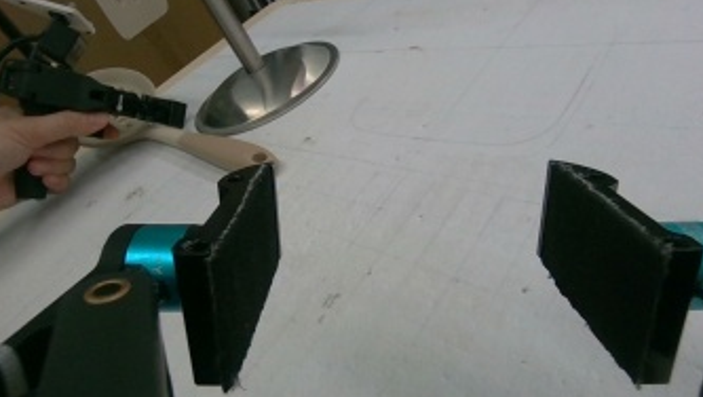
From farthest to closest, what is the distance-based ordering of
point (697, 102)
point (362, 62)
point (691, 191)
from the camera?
point (362, 62) → point (697, 102) → point (691, 191)

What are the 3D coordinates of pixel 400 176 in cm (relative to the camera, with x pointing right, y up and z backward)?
(2.7, 1.2, -25.0)

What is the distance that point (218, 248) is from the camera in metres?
0.07

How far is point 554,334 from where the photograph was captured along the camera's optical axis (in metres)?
0.16

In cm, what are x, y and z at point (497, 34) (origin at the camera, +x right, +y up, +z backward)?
(10.5, 11.8, -32.1)

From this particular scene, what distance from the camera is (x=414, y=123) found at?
0.28 meters

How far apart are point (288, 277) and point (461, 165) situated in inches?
4.12

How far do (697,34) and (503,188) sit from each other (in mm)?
142

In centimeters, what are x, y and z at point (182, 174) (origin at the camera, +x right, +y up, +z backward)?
(-13.2, 1.9, -36.2)

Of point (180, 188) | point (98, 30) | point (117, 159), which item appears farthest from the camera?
point (98, 30)

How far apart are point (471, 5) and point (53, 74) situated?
1.131ft

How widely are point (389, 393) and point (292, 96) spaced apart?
0.27m

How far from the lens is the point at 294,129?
33.9cm

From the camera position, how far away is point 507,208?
20.4 cm

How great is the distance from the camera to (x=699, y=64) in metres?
0.22

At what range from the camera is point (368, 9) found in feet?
1.54

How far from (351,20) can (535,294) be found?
377 mm

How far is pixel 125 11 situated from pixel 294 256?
0.29 m

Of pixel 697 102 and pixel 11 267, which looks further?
pixel 11 267

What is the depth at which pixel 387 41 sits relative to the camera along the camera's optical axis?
39.2 cm

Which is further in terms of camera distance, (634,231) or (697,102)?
(697,102)

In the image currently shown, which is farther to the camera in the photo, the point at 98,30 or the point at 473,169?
the point at 98,30

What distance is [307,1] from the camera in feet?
1.94
